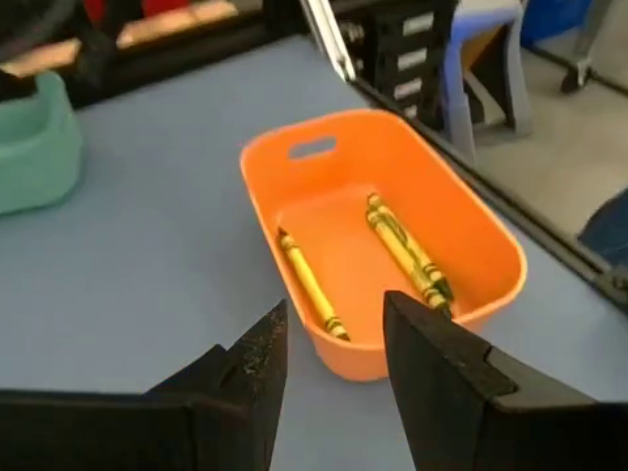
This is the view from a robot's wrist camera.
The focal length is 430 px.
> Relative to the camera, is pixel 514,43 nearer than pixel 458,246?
No
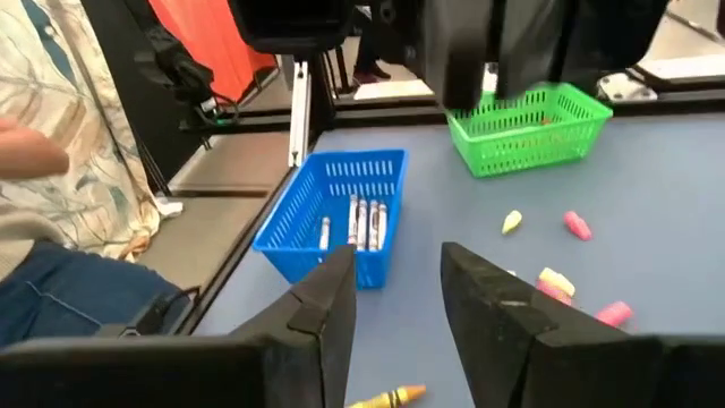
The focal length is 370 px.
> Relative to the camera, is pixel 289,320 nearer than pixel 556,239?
Yes
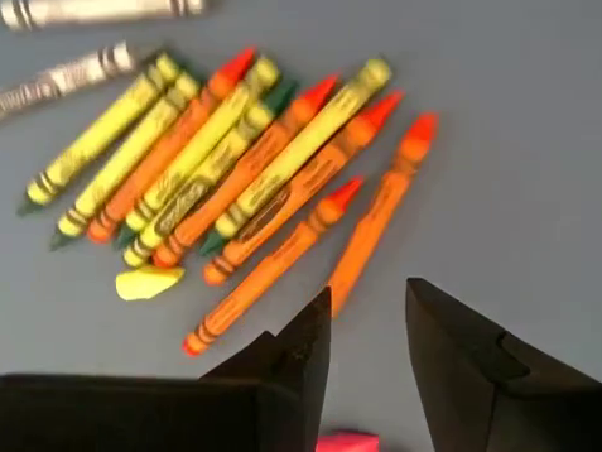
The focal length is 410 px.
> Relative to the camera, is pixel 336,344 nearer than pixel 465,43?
No
